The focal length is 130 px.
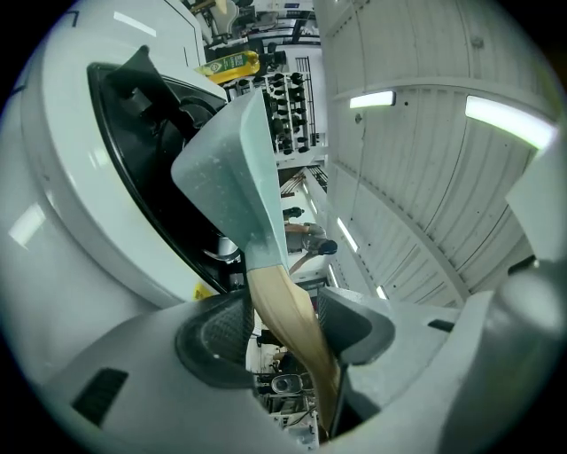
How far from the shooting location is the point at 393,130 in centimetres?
149.4

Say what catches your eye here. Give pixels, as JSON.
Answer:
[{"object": "handle", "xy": [288, 311]}, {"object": "stove", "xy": [143, 134]}, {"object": "pan", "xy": [232, 169]}]

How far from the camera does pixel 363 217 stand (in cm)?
298.4

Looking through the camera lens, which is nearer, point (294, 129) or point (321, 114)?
point (294, 129)

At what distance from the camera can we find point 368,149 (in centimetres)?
224.7

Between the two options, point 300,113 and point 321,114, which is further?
point 321,114

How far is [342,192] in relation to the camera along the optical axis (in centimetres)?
376.8

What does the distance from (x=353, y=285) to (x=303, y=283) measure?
192.7 cm

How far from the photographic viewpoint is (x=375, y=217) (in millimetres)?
2547

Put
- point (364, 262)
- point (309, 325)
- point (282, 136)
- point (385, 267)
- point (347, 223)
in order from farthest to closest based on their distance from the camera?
point (347, 223)
point (364, 262)
point (282, 136)
point (385, 267)
point (309, 325)

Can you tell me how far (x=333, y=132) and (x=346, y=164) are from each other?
1.015m

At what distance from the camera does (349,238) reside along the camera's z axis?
3256 millimetres

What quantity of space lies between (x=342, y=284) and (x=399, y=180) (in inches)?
159.28

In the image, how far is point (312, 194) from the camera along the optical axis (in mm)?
4893

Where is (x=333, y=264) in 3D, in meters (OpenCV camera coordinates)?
(1.818, 1.481, 4.755)

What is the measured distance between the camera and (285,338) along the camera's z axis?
0.066 meters

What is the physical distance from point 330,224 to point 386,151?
10.319ft

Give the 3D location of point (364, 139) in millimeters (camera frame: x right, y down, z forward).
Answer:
(1649, -1780, 2265)
